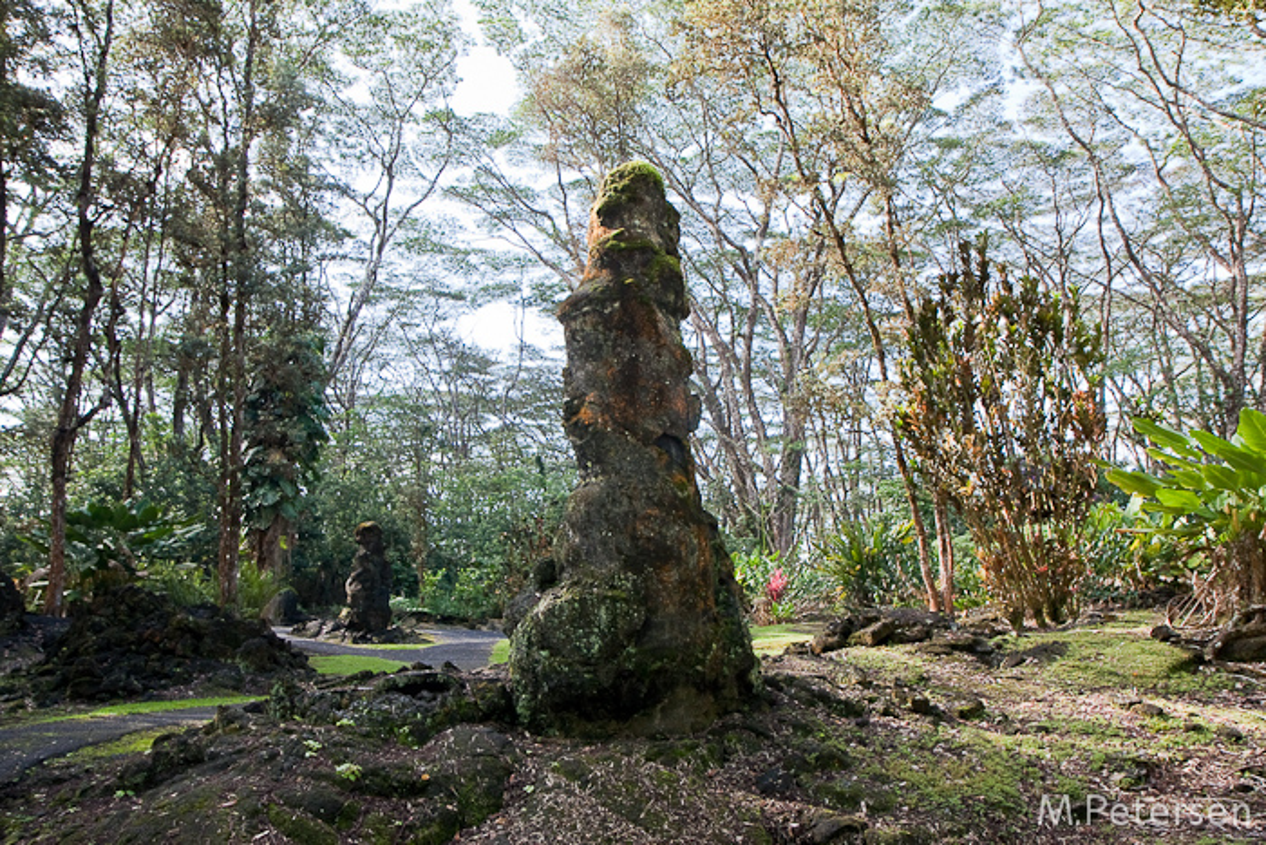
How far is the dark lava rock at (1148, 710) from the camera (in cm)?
324.7
